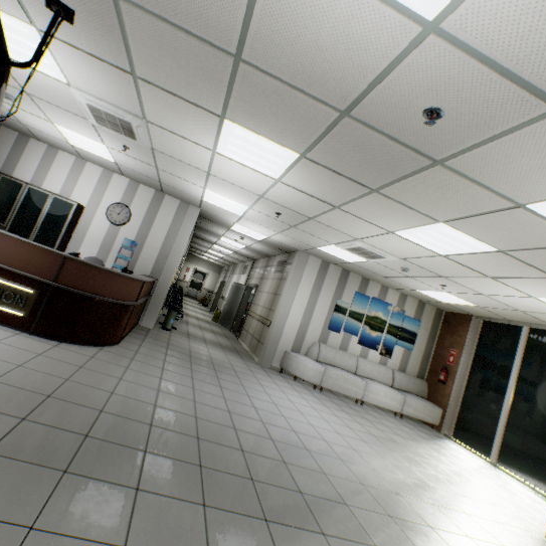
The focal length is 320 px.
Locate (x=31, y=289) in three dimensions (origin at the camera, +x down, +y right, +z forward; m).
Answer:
(0.22, -3.38, 4.31)

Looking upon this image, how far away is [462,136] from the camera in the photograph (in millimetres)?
2575

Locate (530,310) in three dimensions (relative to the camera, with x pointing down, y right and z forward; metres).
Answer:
(0.72, 5.14, 6.84)

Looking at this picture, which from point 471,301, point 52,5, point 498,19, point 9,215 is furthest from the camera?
point 471,301

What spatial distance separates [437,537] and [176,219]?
7.41m

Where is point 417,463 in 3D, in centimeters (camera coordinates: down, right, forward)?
(308, 234, 557)

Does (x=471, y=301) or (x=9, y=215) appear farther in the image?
(x=471, y=301)

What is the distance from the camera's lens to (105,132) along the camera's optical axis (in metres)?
5.14

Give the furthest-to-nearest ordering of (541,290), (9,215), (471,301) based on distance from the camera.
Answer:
1. (471,301)
2. (9,215)
3. (541,290)

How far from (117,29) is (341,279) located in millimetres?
7849

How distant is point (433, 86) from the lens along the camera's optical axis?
2.19 metres

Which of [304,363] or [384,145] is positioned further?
[304,363]

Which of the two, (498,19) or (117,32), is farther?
(117,32)

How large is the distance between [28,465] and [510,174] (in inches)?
168

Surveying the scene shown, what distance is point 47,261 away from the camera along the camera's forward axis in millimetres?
4373

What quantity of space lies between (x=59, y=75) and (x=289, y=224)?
4.55m

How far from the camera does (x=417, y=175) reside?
3.33 metres

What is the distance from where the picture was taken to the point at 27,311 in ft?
14.1

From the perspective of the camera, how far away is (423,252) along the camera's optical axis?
563 centimetres

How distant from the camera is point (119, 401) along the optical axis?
346 centimetres

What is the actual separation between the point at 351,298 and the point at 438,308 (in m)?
2.90

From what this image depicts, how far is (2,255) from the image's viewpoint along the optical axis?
422cm

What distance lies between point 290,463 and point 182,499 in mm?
1602
